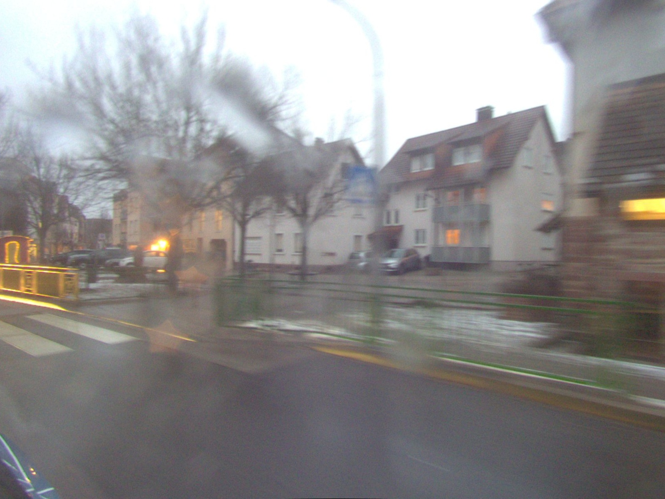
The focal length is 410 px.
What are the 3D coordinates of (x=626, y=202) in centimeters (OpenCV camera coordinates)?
(509, -79, 706)

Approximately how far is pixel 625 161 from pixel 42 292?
15342 millimetres

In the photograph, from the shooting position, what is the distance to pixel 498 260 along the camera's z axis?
27062 mm

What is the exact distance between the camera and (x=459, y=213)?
27581 mm

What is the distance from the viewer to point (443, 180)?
28689 mm

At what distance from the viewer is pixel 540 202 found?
96.4 feet

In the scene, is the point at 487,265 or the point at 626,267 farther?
the point at 487,265

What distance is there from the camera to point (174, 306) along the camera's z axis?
35.9ft

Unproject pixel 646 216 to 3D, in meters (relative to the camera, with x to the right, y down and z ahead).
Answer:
(5.27, -0.55, 6.84)

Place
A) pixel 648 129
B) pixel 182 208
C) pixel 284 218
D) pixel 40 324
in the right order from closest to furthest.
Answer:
pixel 648 129 < pixel 40 324 < pixel 182 208 < pixel 284 218

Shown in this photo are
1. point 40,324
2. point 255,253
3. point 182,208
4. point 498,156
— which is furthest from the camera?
point 255,253

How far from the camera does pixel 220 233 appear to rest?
37.2 meters

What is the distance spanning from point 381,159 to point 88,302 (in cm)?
901

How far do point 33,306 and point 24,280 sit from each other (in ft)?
8.31

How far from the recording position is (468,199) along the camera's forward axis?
2851 centimetres

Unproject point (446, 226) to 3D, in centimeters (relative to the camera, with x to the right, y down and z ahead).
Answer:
(787, -152, 2832)

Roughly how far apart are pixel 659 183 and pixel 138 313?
1064 centimetres

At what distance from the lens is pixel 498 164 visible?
26.3m

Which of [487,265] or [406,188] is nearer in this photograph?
[406,188]

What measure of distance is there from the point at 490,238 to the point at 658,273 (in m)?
21.2

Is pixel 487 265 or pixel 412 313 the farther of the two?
pixel 487 265

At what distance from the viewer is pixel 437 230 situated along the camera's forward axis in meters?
30.4

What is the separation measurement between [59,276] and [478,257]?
2239 centimetres
